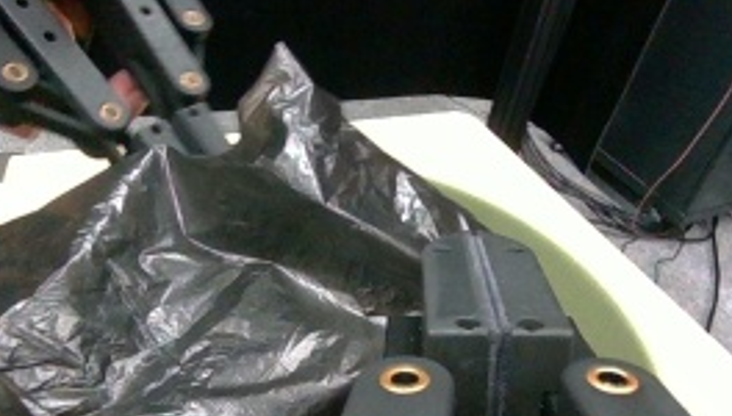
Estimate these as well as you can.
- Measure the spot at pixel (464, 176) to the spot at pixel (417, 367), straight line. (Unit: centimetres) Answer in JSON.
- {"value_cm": 59.5}
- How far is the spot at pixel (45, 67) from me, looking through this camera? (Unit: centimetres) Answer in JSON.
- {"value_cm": 16.2}
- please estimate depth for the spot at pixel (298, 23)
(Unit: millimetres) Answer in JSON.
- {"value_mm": 1384}
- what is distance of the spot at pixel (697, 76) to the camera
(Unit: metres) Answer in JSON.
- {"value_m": 1.420}
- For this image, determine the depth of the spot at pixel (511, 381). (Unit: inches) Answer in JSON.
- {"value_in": 3.1}
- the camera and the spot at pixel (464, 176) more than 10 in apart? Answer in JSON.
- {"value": true}
